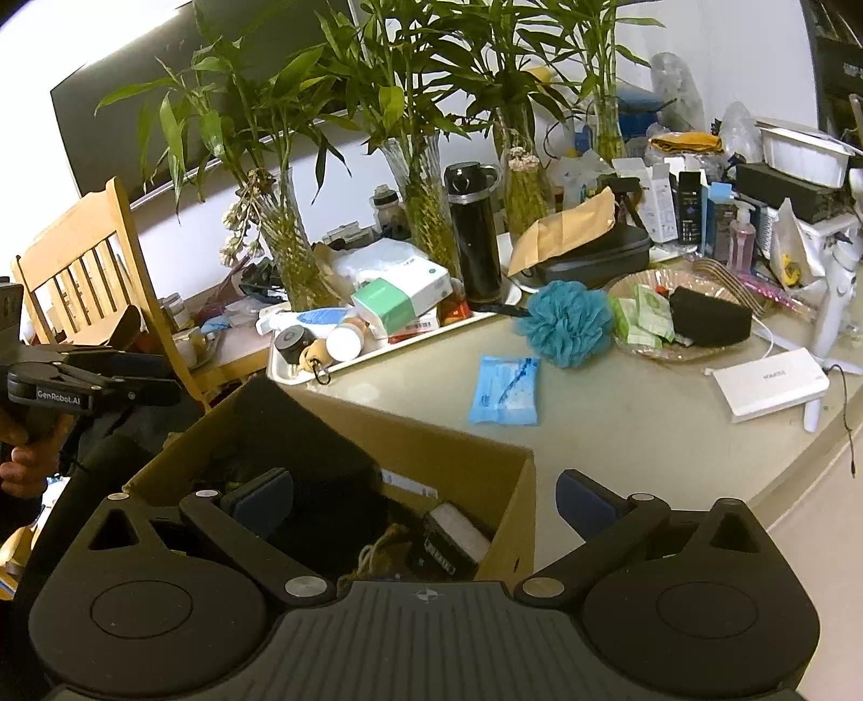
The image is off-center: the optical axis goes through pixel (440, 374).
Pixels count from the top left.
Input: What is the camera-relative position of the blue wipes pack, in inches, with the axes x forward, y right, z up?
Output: (19.1, 3.7, -0.8)
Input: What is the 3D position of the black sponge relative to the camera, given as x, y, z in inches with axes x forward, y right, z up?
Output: (17.1, 14.7, 2.9)
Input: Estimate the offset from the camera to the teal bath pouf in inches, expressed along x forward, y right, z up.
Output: (18.4, 6.8, 2.4)
